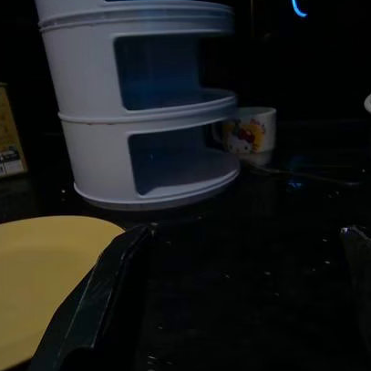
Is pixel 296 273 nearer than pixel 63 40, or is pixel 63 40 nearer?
pixel 296 273

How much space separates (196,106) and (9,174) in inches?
14.19

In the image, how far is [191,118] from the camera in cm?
42.0

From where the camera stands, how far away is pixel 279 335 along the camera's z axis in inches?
9.22

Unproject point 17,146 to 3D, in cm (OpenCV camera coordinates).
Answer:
(-26.3, -6.2, 61.6)

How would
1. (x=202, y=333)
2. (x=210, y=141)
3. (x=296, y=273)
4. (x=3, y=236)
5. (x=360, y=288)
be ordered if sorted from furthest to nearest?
(x=210, y=141) → (x=3, y=236) → (x=296, y=273) → (x=202, y=333) → (x=360, y=288)

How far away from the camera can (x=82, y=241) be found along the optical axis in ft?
1.222

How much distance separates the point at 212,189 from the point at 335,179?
0.171 meters

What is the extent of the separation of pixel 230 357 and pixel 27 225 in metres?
0.270

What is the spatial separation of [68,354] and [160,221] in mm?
351

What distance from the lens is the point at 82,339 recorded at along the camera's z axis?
2.58 inches

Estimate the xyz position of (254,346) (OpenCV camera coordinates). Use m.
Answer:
(0.044, 0.102, 0.228)

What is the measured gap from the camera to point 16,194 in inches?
21.62

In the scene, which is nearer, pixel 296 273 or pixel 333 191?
pixel 296 273

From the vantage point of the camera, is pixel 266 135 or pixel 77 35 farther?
pixel 266 135

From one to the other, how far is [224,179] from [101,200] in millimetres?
153

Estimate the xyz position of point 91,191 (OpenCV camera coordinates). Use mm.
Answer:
(-114, 7, 467)

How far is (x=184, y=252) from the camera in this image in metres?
0.350

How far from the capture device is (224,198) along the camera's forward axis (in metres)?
0.460

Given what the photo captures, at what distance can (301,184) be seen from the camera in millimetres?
476

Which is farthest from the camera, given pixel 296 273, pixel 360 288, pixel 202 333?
pixel 296 273

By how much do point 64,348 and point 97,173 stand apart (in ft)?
1.298

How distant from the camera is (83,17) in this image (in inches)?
15.00
